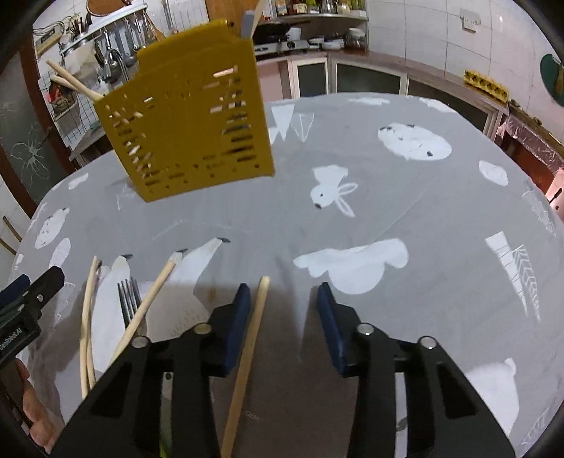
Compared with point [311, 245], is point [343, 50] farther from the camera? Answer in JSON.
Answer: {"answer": true}
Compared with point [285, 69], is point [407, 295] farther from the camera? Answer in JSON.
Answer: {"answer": false}
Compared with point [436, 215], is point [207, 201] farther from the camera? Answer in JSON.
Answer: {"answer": true}
